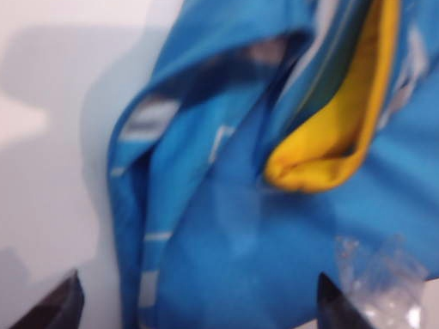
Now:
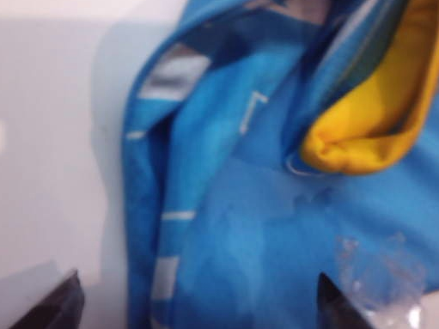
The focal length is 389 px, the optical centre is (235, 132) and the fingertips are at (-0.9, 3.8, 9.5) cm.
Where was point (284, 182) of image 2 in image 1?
[257, 198]
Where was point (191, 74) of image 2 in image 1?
[163, 117]
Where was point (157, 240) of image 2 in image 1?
[141, 257]
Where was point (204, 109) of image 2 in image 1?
[177, 144]
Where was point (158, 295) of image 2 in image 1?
[144, 303]
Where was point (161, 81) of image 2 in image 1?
[138, 125]
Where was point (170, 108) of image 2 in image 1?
[146, 147]
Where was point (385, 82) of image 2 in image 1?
[341, 107]
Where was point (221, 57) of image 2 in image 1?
[190, 100]
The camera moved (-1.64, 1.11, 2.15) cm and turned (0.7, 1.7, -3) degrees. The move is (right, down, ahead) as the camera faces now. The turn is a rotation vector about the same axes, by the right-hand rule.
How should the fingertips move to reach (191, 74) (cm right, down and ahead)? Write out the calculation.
In image 1: (163, 117)
Lens distortion: small
Without the rotation = (163, 117) rotated by (-0.7, -1.7, 3) degrees = (152, 118)
Disparity in y = 118 - 74 = 44 px
Pixels from centre = 118 - 132 = -14 px
Depth = (focal length · move down - pixels from centre · move ahead) / disparity = (389 · 1.11 - (-14) · 2.15) / 44 = (431.79 - (-30.1)) / 44 = 461.89 / 44 = 10.5 cm
Right of the camera = (x - centre x) · depth / focal length = (191 - 235) · 10.5 / 389 = -1.2 cm
Down from the camera = (y - centre y) · depth / focal length = (74 - 132) · 10.5 / 389 = -1.6 cm
Offset = (right, down, depth) - fingertips = (-1.2, -1.6, 10.5) - (-0.9, 3.8, 9.5) = (-0.3, -5.4, 1.0) cm
Would closing now pinch that exact spot? no
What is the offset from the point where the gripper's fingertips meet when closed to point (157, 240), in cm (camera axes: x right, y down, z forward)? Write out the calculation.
In image 1: (141, 257)
Lens distortion: small
Without the rotation = (141, 257) rotated by (-0.7, -1.7, 3) degrees = (122, 258)
Disparity in x = 122 - 157 = -35 px
Pixels from centre = 122 - 235 = -113 px
Depth = (focal length · move right - pixels from centre · move ahead) / disparity = (389 · (-1.64) - (-113) · 2.15) / (-35) = (-637.96 - (-242.95)) / (-35) = -395.01 / (-35) = 11.3 cm
Right of the camera = (x - centre x) · depth / focal length = (157 - 235) · 11.3 / 389 = -2.3 cm
Down from the camera = (y - centre y) · depth / focal length = (240 - 132) · 11.3 / 389 = 3.1 cm
Offset = (right, down, depth) - fingertips = (-2.3, 3.1, 11.3) - (-0.9, 3.8, 9.5) = (-1.4, -0.7, 1.8) cm
Would closing now pinch that exact spot? no
